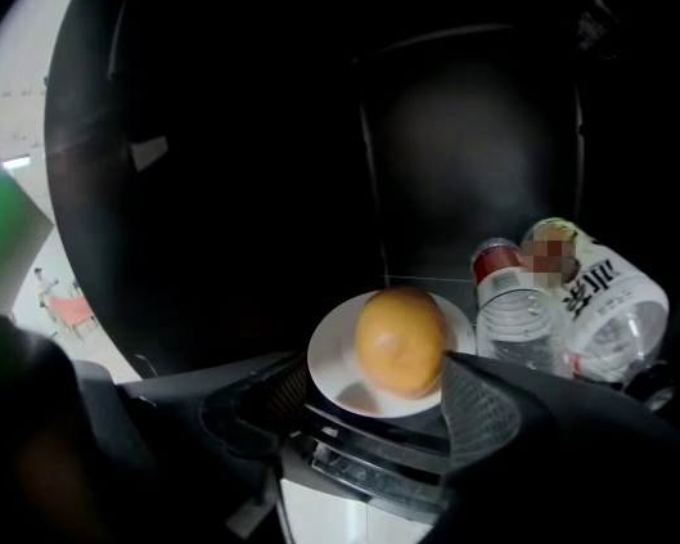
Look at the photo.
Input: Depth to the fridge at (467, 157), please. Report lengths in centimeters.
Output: That's 19.3 cm.
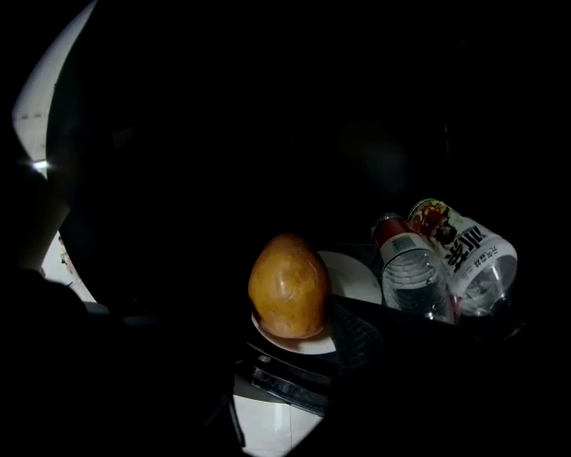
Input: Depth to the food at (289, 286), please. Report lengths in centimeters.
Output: That's 8.9 cm.
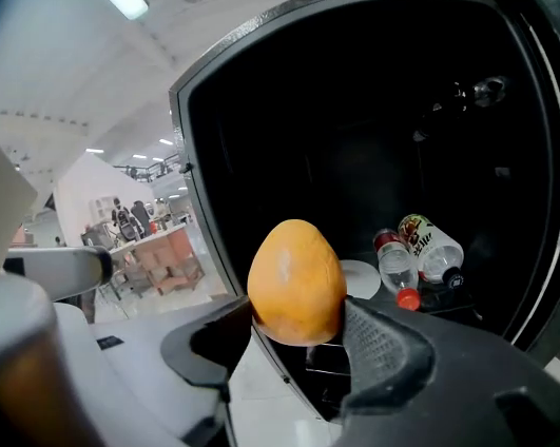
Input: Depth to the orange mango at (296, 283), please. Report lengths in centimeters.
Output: That's 9.6 cm.
